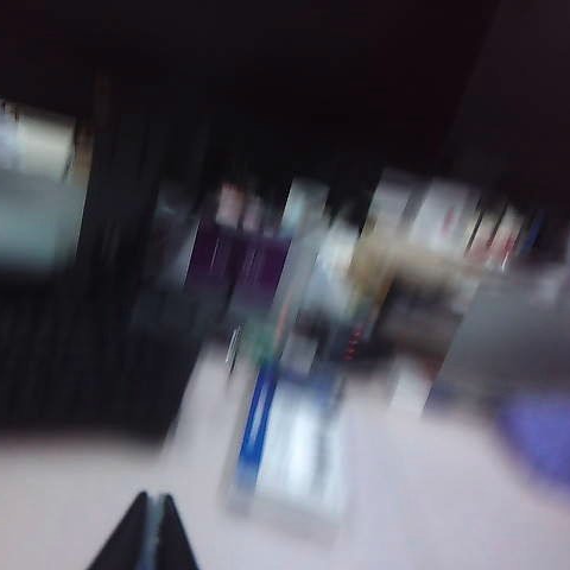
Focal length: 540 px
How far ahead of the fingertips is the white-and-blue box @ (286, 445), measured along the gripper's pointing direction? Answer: 12.2 in.
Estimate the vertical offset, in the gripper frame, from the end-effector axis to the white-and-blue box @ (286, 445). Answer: 11.8 in down.
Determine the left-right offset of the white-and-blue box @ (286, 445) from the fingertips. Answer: 3.2 in right.
